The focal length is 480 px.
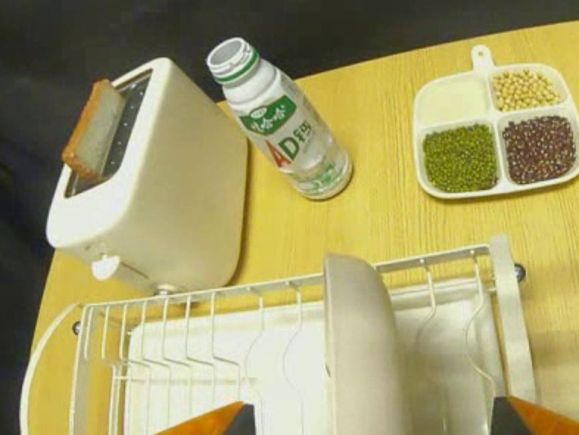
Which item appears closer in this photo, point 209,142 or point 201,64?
point 209,142

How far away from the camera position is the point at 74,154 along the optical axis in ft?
1.264

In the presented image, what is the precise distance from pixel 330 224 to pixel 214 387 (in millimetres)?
204

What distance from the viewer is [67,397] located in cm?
51.6

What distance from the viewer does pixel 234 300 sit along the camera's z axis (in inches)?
17.51

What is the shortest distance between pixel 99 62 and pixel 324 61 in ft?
1.036

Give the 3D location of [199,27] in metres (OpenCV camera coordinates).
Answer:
(-0.123, -0.273, 0.565)

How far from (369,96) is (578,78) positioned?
232 millimetres

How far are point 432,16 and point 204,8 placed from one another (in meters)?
0.282

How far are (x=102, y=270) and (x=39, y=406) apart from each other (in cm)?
33.4

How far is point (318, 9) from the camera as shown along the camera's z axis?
0.536 metres

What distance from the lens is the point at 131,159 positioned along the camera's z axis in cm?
37.4

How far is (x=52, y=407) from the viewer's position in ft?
1.711

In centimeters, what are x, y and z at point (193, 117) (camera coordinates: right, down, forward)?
(-9.6, -11.0, 45.6)

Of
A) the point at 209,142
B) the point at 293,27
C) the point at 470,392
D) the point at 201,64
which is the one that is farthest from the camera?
the point at 201,64

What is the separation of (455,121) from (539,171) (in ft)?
0.341

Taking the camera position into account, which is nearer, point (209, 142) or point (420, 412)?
point (420, 412)

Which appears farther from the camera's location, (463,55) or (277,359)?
(463,55)

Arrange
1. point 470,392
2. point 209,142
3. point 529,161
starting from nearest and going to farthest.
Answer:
point 470,392 < point 529,161 < point 209,142

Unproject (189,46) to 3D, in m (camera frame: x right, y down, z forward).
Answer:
(-0.140, -0.255, 0.593)

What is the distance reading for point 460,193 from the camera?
15.32 inches

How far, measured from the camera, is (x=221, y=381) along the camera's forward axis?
410 millimetres

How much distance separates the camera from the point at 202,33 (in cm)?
57.3
